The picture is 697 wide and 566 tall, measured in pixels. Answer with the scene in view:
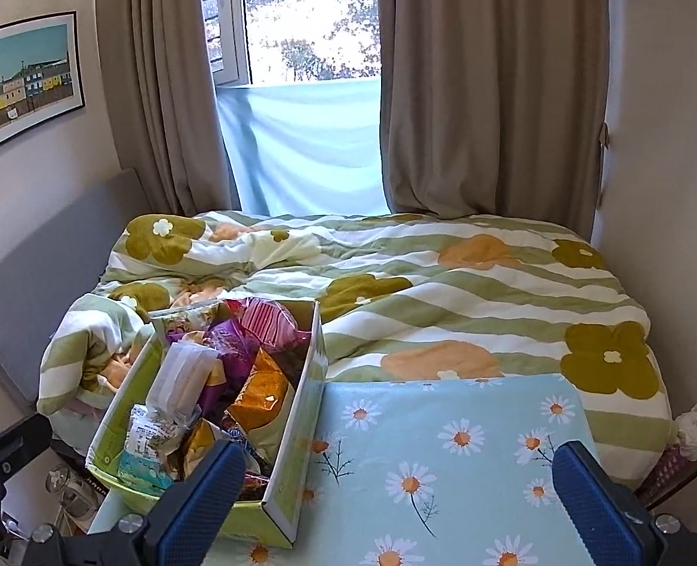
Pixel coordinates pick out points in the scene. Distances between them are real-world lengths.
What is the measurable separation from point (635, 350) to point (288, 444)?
0.859 metres

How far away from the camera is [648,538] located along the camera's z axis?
0.154 feet

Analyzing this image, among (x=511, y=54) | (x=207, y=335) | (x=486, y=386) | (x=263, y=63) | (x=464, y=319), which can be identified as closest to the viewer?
(x=207, y=335)

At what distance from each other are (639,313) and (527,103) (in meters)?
0.920

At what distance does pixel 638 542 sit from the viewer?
1.86 inches

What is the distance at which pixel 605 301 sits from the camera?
881 mm

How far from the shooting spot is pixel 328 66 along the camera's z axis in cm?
140.9

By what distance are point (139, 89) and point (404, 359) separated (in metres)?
1.578

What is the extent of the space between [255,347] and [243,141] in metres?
1.453

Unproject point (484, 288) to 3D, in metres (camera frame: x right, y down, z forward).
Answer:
(0.377, 0.010, 0.977)

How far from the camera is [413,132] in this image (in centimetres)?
131.3

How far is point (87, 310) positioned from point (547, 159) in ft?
5.698

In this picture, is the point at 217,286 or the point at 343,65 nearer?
the point at 217,286

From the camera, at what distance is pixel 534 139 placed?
1320mm

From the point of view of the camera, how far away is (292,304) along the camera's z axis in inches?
20.86

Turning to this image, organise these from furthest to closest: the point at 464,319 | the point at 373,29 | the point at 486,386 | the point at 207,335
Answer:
the point at 373,29
the point at 464,319
the point at 486,386
the point at 207,335

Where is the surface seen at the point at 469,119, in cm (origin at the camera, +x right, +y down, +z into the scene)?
(43.4, -64.1, 124.5)

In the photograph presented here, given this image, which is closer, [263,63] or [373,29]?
[373,29]

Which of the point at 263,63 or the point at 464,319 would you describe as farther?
the point at 263,63

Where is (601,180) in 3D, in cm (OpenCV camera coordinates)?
(107.4, -50.2, 128.1)

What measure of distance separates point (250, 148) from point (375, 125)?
0.597 metres

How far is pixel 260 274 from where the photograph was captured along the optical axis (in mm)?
1213

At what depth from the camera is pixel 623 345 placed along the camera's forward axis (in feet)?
2.372
